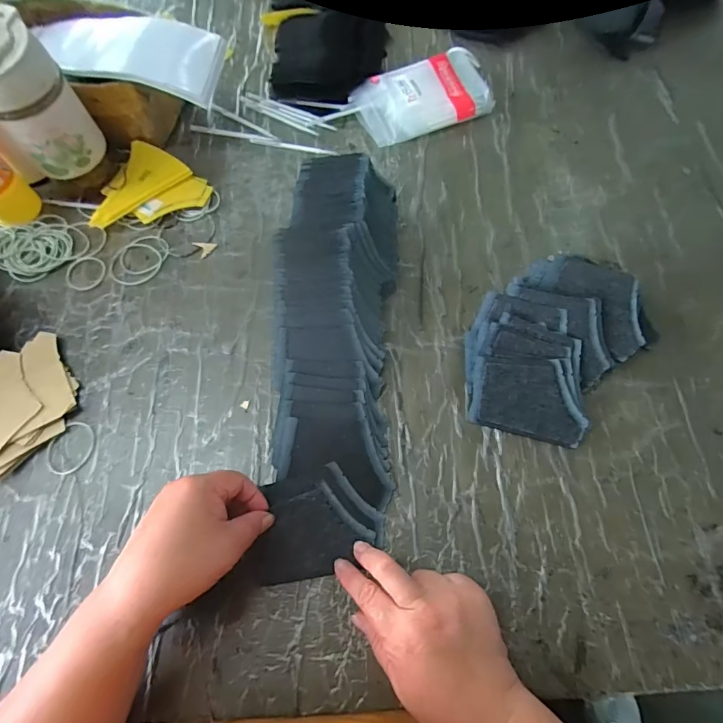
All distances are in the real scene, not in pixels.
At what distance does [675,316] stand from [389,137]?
38.4 centimetres

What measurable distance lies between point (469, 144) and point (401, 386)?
13.23 inches

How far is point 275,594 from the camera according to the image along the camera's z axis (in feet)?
1.11

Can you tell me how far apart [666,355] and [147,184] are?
0.60 meters

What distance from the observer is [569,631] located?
0.33 metres

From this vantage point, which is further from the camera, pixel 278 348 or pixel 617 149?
pixel 617 149

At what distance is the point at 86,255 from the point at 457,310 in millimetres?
414

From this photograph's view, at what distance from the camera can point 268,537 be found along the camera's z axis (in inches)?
13.83

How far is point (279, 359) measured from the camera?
0.41 meters

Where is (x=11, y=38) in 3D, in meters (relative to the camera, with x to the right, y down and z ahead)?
(-0.305, -0.281, 0.362)

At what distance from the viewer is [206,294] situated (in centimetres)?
44.8

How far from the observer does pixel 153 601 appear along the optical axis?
0.26 m

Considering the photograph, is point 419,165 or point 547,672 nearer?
point 547,672

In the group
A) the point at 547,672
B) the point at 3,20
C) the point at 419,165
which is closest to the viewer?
the point at 547,672

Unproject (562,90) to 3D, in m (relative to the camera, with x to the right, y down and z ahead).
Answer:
(0.268, -0.361, 0.552)

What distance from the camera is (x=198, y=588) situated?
0.28 metres

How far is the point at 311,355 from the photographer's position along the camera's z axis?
1.336 feet

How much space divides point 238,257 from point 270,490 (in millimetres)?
261

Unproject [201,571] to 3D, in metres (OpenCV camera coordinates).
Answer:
(-0.108, 0.141, 0.280)

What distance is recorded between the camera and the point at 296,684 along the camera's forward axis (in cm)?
31.5

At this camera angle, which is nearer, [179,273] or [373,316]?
[373,316]

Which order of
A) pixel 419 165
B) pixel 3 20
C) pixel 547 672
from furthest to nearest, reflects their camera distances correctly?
1. pixel 419 165
2. pixel 3 20
3. pixel 547 672

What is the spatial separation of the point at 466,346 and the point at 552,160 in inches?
11.19
